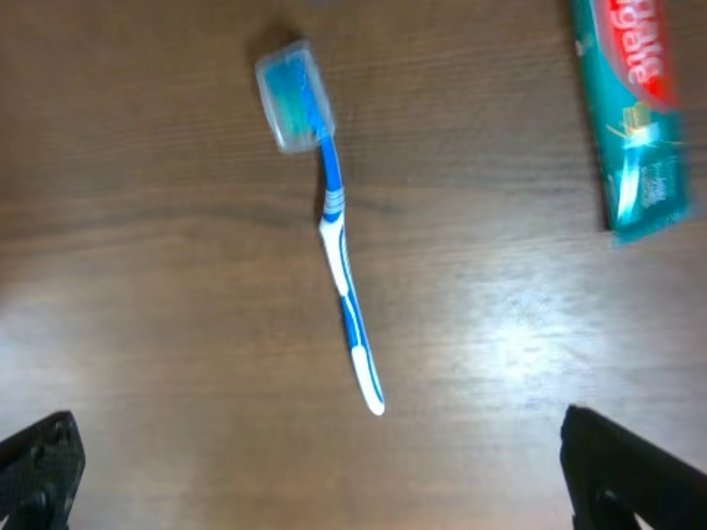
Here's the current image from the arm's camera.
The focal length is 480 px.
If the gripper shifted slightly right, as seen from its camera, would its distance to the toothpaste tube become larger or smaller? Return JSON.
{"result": "smaller"}
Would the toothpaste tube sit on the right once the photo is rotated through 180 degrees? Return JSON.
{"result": "no"}
